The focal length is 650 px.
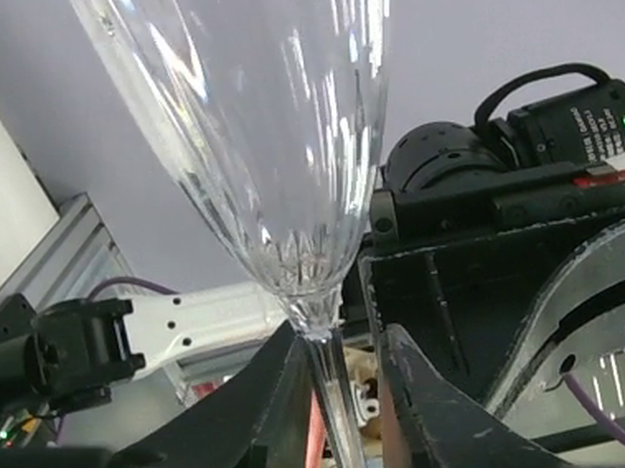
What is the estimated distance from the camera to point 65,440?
65.0 centimetres

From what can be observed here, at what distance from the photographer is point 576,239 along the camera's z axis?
21.4cm

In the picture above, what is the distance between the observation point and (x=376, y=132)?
10.4 centimetres

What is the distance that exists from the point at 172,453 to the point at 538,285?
0.164m

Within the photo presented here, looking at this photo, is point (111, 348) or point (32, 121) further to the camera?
point (32, 121)

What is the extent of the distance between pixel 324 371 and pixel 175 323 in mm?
432

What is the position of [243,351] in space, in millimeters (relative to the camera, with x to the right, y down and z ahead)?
(-98, 168, 914)

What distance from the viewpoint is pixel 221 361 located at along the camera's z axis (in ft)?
3.029

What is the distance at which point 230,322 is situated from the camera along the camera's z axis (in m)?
0.553

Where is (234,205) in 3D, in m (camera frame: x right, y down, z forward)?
(-0.013, -0.005, 0.107)

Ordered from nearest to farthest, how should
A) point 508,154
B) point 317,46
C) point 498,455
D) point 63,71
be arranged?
point 498,455
point 317,46
point 508,154
point 63,71

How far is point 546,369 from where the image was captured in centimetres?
20.2

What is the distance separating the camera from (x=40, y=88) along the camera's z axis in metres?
0.768

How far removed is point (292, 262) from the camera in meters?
0.112

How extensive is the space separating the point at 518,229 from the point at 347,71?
0.445 ft

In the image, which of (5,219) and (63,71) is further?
(63,71)

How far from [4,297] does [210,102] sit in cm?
61.1
